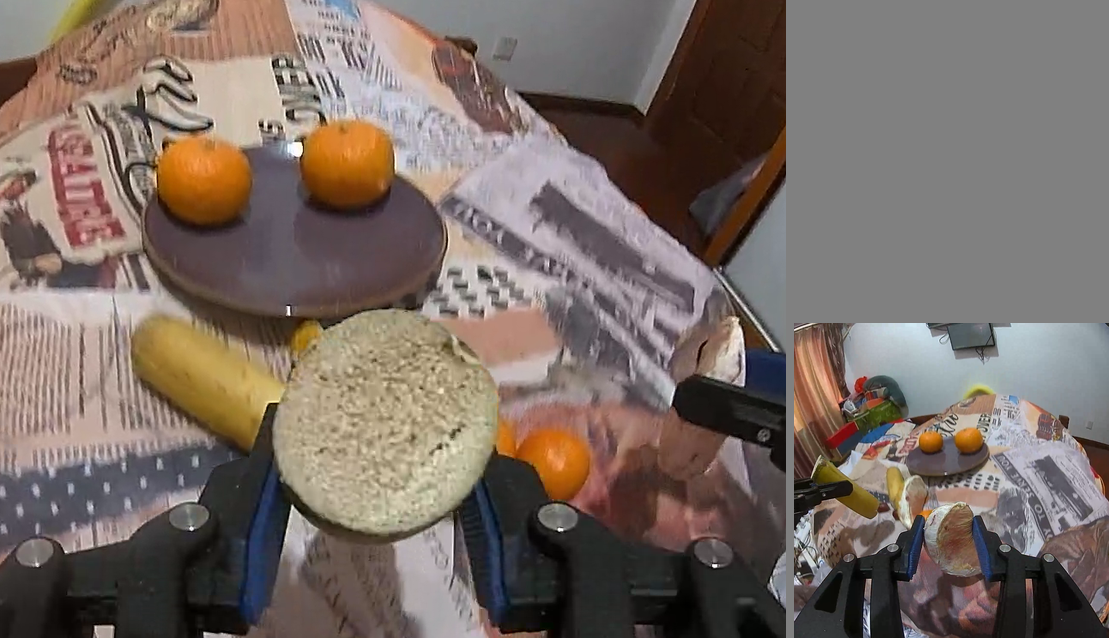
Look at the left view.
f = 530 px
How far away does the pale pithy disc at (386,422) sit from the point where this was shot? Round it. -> Approximately 0.10 m.
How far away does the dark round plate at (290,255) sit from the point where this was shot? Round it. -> Approximately 0.32 m.
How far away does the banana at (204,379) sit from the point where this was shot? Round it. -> Approximately 0.22 m.
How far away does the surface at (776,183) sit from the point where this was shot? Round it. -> Approximately 1.09 m.
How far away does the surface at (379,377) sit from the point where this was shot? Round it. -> Approximately 0.10 m.
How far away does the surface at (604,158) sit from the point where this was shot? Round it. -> Approximately 1.89 m.
